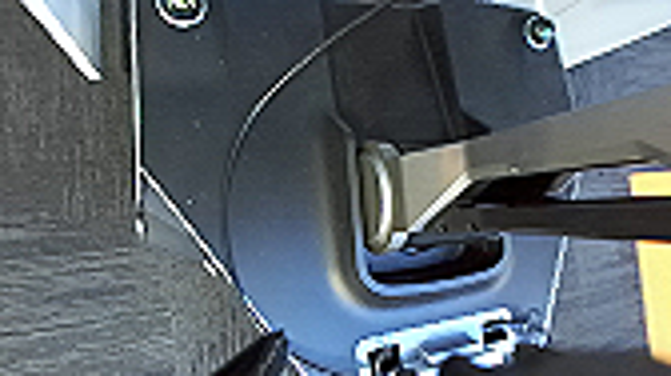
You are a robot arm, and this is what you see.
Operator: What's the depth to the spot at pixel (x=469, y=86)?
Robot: The camera is 20.6 inches from the spot at pixel (x=469, y=86).
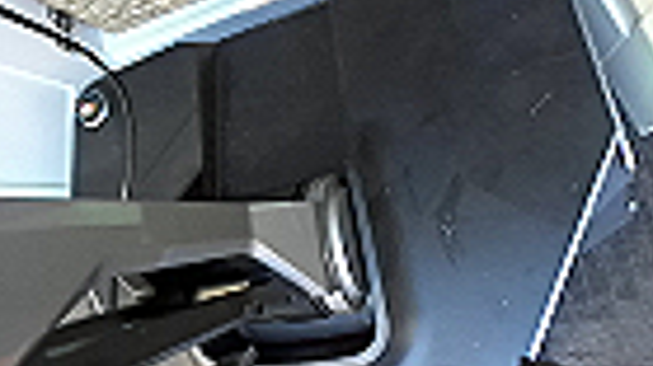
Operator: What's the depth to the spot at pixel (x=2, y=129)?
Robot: The camera is 24.1 inches from the spot at pixel (x=2, y=129).
